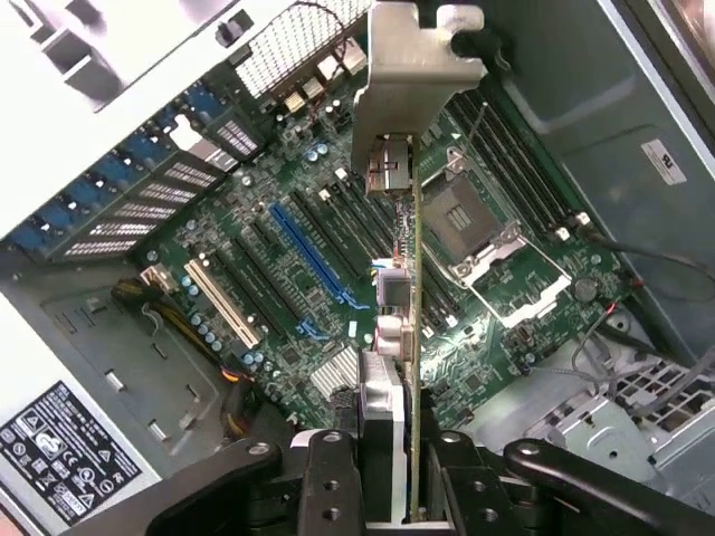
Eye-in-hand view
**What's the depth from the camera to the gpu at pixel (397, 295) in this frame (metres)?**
About 0.138 metres.

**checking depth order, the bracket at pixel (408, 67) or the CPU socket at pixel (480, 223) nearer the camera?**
The bracket.

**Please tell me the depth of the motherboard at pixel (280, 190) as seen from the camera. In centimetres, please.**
About 36.3 centimetres.

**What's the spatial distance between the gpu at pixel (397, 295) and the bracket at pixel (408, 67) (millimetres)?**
About 68 millimetres.

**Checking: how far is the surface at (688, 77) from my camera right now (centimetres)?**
About 21.4 centimetres.

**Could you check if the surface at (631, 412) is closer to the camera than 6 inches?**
No.

